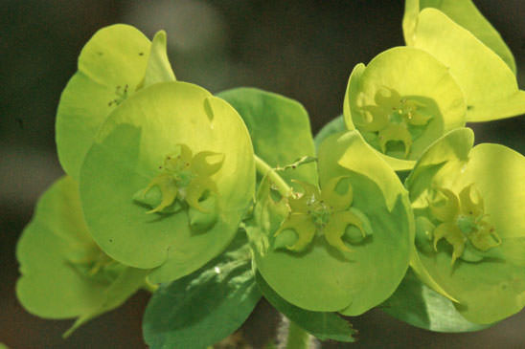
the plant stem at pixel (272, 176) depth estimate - 101 millimetres
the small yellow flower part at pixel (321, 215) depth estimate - 101 millimetres
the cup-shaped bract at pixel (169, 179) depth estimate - 103 millimetres
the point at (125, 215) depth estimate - 103 millimetres
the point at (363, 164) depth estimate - 97 millimetres
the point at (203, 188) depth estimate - 103 millimetres
